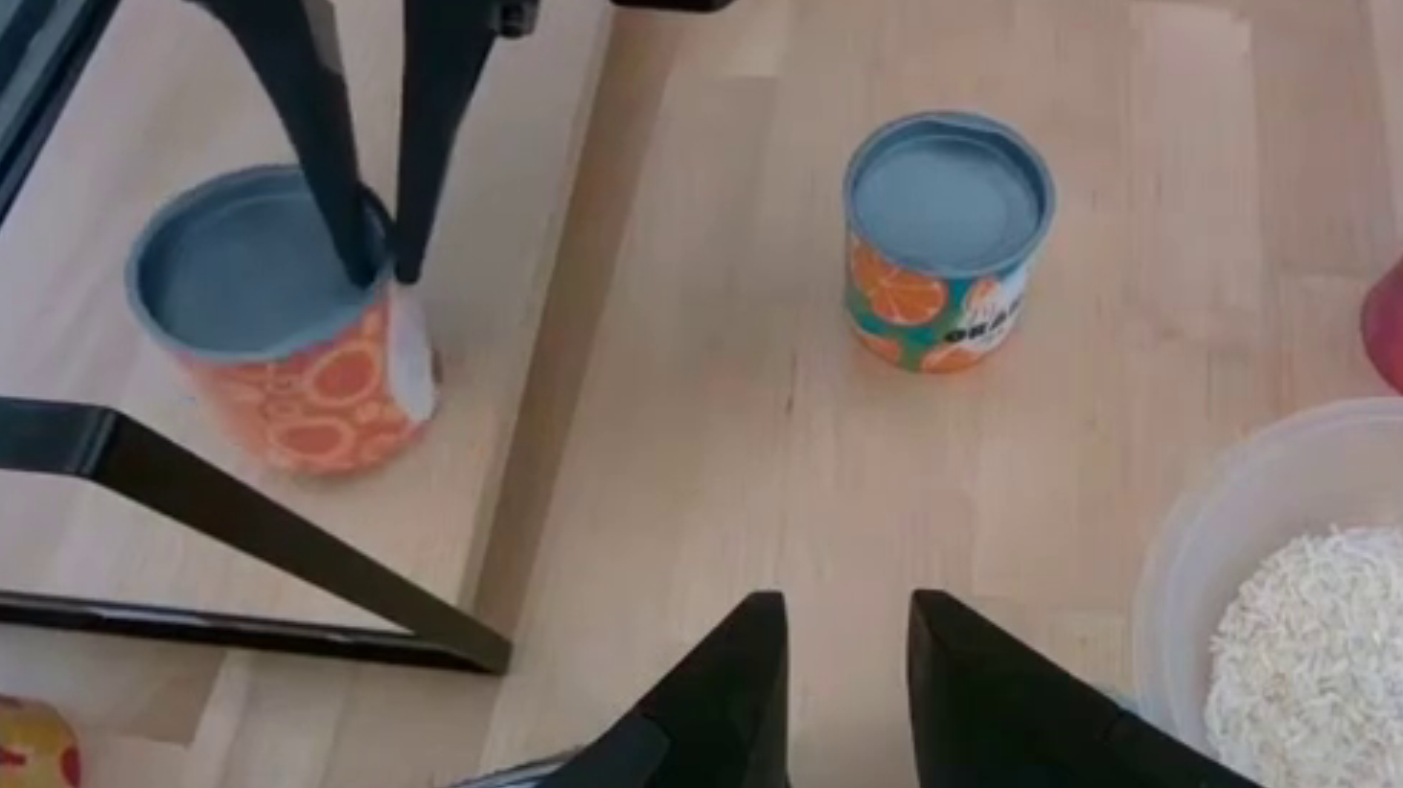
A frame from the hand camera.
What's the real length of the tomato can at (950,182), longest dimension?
82 mm
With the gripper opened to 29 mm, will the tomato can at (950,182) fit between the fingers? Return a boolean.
false
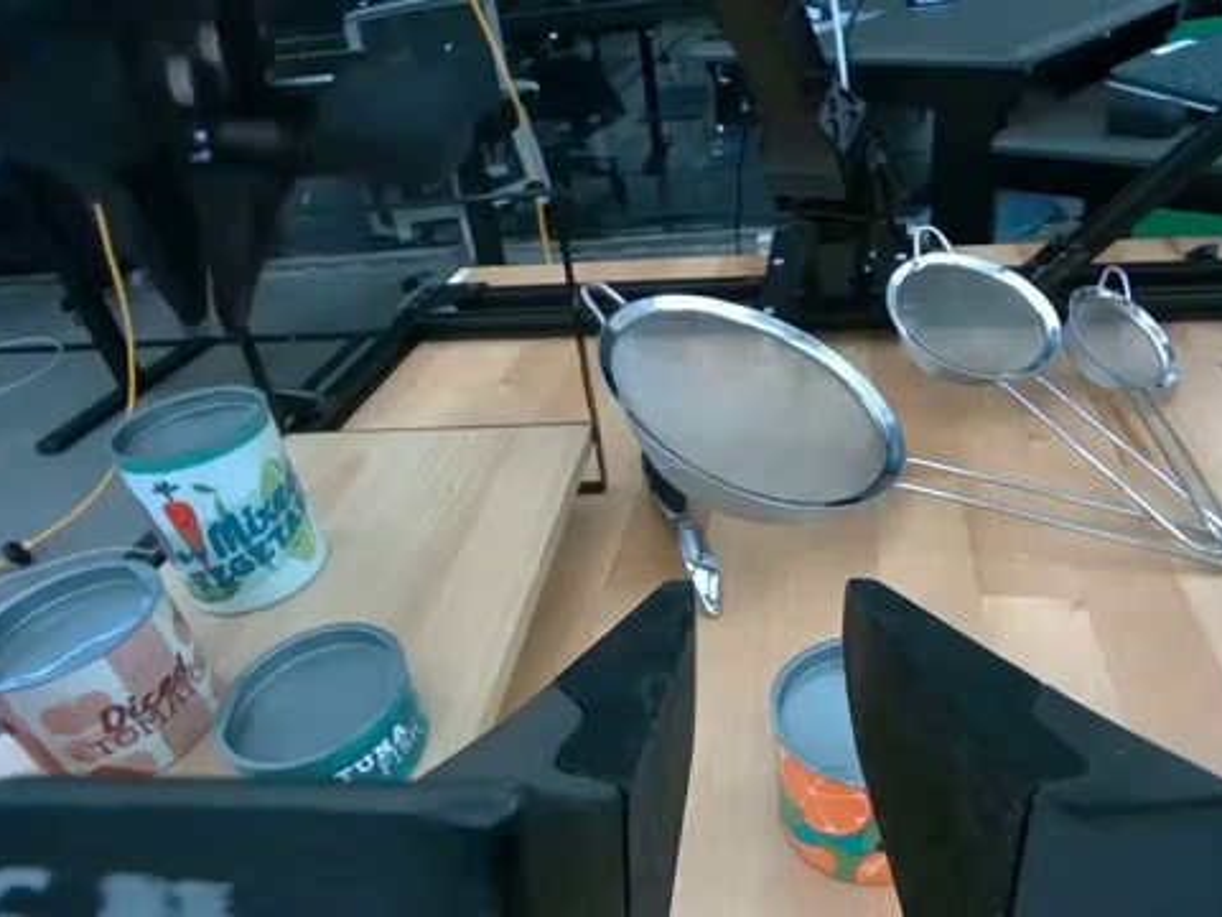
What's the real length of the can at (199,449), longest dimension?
103 mm
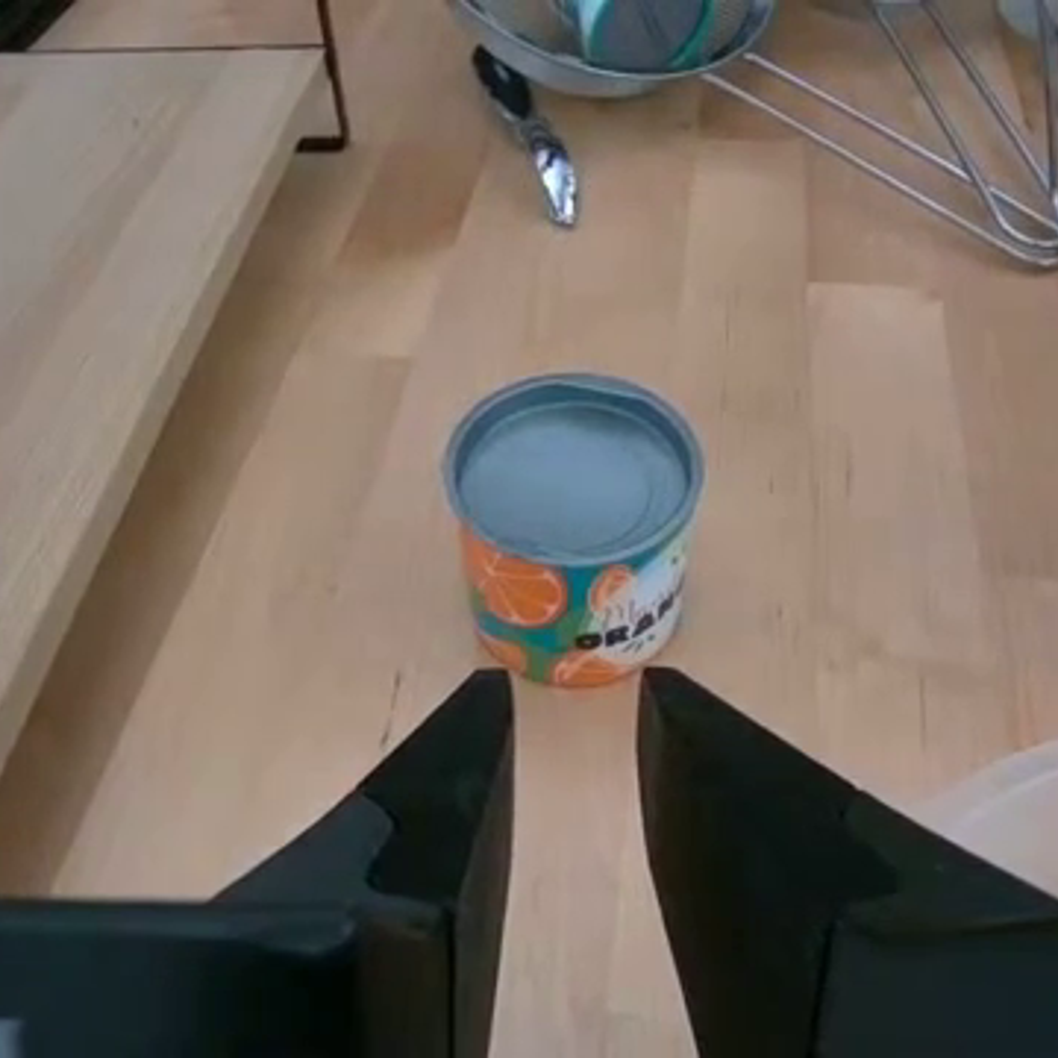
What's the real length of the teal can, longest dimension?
83 mm
